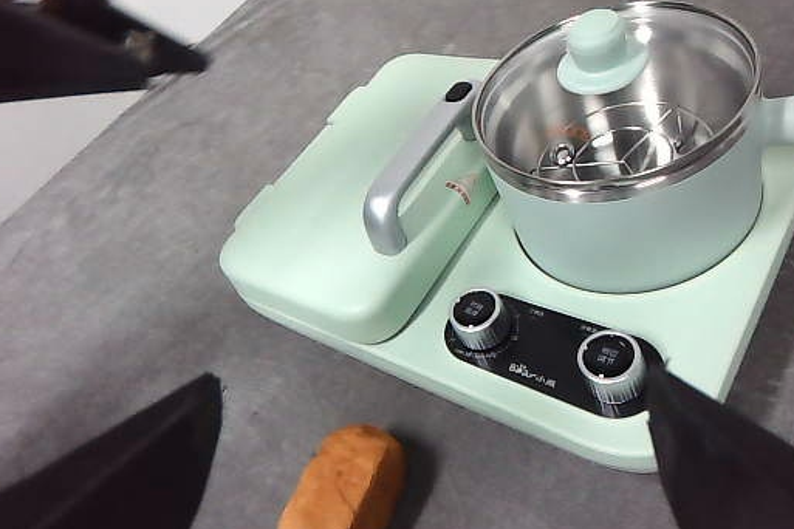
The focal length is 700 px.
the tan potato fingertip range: 29.8 centimeters
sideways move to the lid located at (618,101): Right: 10.2 centimeters
